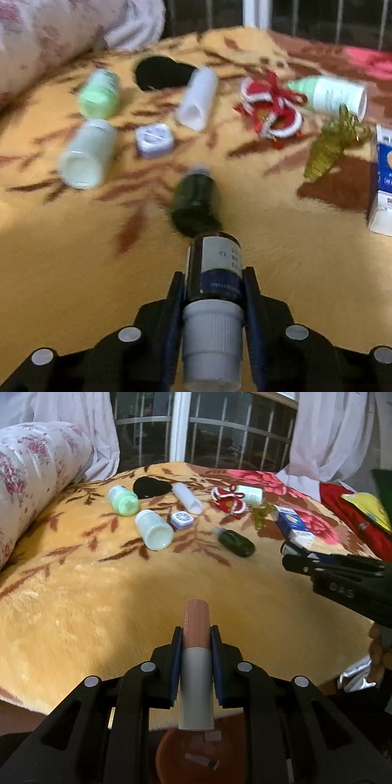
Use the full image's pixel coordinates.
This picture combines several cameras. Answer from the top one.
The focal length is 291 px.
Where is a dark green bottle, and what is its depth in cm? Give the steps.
Position in the image: (195, 203)
Endpoints: (169, 207), (218, 198)
Size in the image = √((218 - 169)² + (207 - 198)²) = 50 px
True size ≈ 3.4 cm
Depth = focal length · true size / size in the image = 291 · 3.4 / 50 = 19.8 cm
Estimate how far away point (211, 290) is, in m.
0.104
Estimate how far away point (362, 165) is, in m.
0.258
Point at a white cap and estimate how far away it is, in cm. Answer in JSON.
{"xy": [214, 306], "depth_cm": 9.8}
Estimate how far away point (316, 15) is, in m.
0.557
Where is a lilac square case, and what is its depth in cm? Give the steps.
Position in the image: (155, 139)
Endpoints: (135, 144), (173, 136)
Size in the image = √((173 - 135)² + (144 - 136)²) = 39 px
True size ≈ 3.7 cm
Depth = focal length · true size / size in the image = 291 · 3.7 / 39 = 27.6 cm
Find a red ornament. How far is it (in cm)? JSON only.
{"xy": [270, 108], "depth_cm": 26.5}
